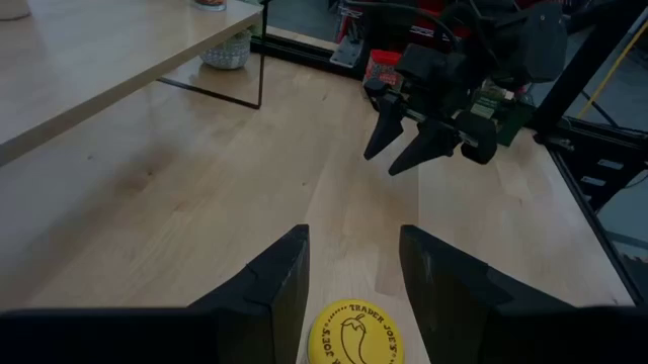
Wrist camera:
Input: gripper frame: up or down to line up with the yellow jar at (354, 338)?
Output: Down
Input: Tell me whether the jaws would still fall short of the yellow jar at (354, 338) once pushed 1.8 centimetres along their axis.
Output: Yes
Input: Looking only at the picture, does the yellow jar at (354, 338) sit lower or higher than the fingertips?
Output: Lower
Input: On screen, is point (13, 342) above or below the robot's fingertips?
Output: Below
